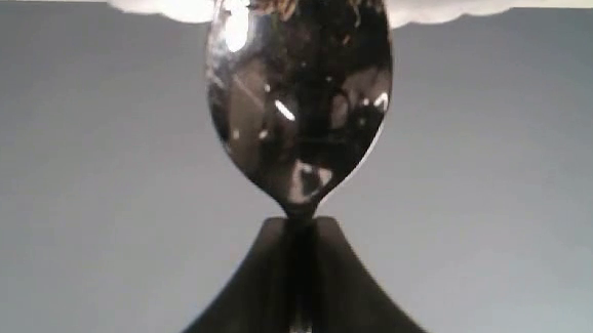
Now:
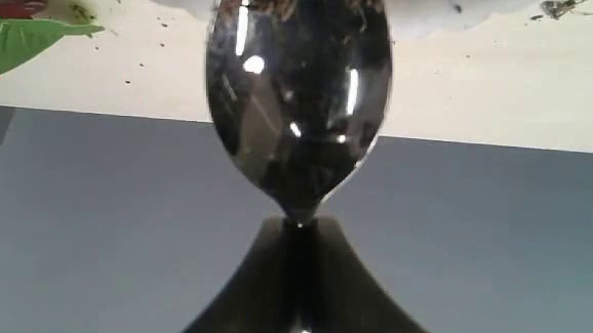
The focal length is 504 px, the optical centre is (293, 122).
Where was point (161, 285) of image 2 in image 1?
[73, 179]
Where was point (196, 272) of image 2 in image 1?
[109, 161]
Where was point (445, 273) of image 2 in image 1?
hidden
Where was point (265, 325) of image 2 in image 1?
on the gripper
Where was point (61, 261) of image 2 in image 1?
out of view
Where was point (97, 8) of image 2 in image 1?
out of view
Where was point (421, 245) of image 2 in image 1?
hidden
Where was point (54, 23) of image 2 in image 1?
out of view
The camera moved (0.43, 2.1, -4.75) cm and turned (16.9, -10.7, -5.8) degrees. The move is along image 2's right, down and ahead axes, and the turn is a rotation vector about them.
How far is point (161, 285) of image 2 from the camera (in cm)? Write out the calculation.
Same point in image 1: (73, 179)
Lens distortion: small
Without the rotation = (73, 179) rotated by (-16.9, 10.7, 5.8) degrees = (155, 312)
Shift in y = 312 - 285 = 27 px
Pixels from centre = 312 - 122 = 190 px
Depth = (focal length * move down - pixels from centre * move ahead) / shift = (504 * 2.1 - 190 * (-4.75)) / 27 = (1058.4 - (-902.5)) / 27 = 1960.9 / 27 = 72.6 cm
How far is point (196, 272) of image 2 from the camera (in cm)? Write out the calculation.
Same point in image 1: (109, 161)
Lens distortion: small
Without the rotation = (109, 161) rotated by (-16.9, 10.7, 5.8) degrees = (192, 298)
Shift in y = 298 - 272 = 26 px
Pixels from centre = 298 - 122 = 176 px
Depth = (focal length * move down - pixels from centre * move ahead) / shift = (504 * 2.1 - 176 * (-4.75)) / 26 = (1058.4 - (-836)) / 26 = 1894.4 / 26 = 72.9 cm
